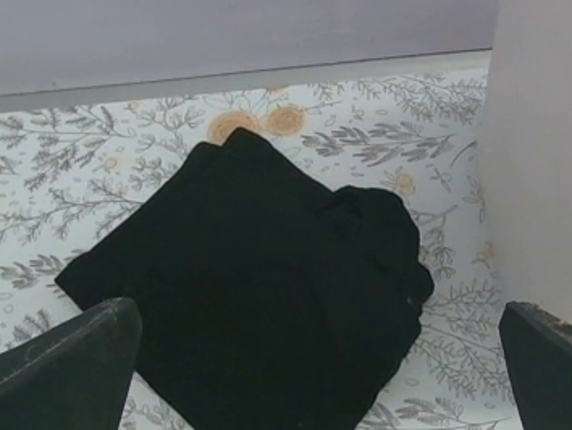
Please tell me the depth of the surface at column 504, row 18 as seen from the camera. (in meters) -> 0.324 meters
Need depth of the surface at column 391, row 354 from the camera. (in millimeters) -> 370 millimeters
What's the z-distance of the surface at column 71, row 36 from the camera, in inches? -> 20.1 inches
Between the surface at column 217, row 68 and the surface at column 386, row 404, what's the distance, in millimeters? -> 306 millimeters
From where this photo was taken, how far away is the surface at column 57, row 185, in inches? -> 19.5 inches
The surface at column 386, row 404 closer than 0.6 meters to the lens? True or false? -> true
